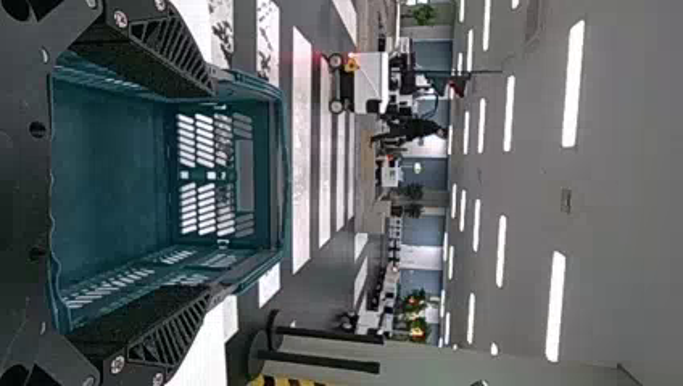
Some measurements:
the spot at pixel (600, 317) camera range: 295.5 centimetres
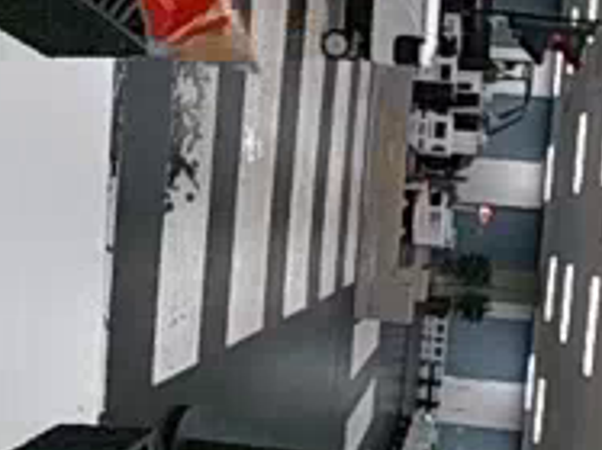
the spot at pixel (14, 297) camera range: 54.5 centimetres
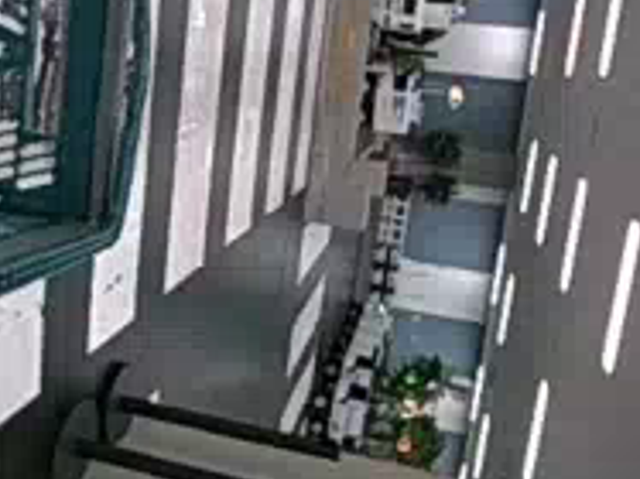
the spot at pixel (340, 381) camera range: 969.9 centimetres
